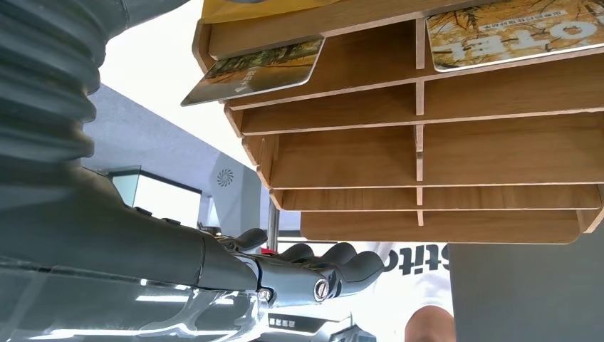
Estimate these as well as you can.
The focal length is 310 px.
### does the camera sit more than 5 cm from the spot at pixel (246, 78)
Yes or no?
Yes.

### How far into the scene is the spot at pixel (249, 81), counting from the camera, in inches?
4.4

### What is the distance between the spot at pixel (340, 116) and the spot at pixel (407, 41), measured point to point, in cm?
4.5

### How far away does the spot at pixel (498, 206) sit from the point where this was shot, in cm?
17.9

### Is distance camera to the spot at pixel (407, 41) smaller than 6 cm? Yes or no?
No.

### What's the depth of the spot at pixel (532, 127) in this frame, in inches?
6.3

